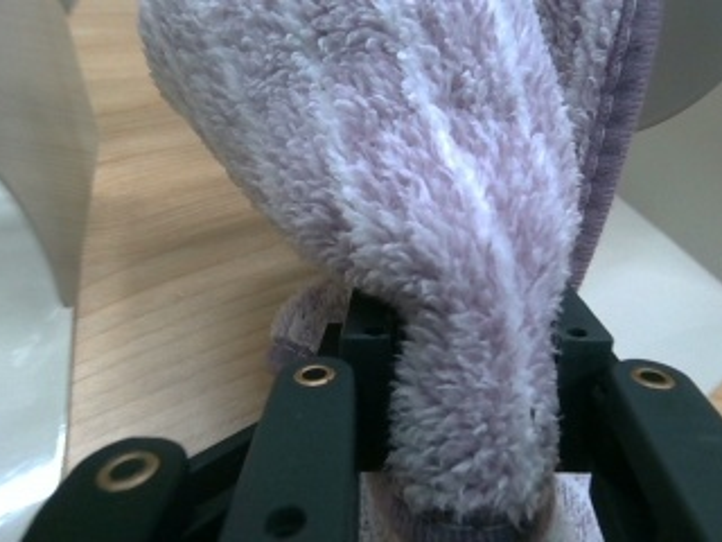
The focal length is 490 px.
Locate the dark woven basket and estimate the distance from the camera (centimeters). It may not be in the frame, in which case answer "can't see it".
can't see it

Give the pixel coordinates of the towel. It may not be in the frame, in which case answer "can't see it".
(x=436, y=213)

